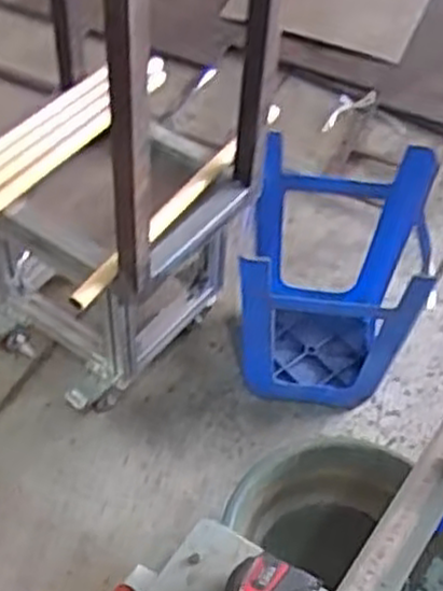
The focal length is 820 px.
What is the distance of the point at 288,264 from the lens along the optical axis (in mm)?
1958

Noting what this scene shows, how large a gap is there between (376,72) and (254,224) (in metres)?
0.942

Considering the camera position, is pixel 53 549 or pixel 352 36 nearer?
pixel 53 549

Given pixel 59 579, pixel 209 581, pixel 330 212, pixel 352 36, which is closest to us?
pixel 209 581

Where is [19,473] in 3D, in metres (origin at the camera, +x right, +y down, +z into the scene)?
(-0.384, 0.339, 1.529)

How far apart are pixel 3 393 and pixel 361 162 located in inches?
46.28

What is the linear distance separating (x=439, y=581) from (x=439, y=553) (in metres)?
0.030

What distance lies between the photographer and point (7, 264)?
162.2 centimetres

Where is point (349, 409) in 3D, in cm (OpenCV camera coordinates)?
(26.0, 23.3, 164.7)

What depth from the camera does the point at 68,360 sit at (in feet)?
5.588

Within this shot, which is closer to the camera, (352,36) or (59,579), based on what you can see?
(59,579)

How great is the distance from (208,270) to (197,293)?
0.055 meters

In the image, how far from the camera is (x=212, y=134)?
220.0 cm

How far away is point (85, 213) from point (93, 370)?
31.2cm

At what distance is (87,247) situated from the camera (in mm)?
1375

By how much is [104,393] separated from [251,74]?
656 millimetres

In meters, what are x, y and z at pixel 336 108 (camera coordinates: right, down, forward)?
(0.313, -0.503, 2.298)

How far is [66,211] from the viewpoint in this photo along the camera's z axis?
155.7cm

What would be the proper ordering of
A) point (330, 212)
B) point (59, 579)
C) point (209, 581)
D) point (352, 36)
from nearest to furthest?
1. point (209, 581)
2. point (59, 579)
3. point (330, 212)
4. point (352, 36)

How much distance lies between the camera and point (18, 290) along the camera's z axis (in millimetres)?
1670

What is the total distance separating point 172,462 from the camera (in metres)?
1.561

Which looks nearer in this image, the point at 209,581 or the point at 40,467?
the point at 209,581

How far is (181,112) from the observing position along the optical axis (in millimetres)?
2313
